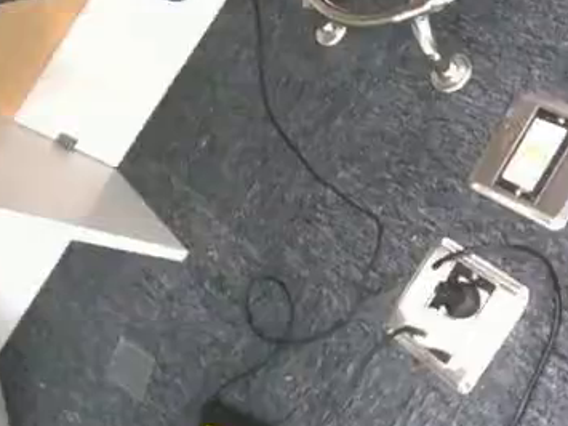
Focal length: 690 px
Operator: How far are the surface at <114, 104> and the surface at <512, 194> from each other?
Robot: 671 mm
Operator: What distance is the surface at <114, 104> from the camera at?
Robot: 1101 mm
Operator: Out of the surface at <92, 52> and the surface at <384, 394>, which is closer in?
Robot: the surface at <384, 394>
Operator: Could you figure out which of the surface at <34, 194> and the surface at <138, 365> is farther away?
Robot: the surface at <138, 365>
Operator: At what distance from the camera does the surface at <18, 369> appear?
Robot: 1129 mm
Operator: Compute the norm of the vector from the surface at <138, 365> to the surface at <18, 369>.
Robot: 294 mm
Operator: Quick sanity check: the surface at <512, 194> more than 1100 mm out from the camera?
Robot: nope
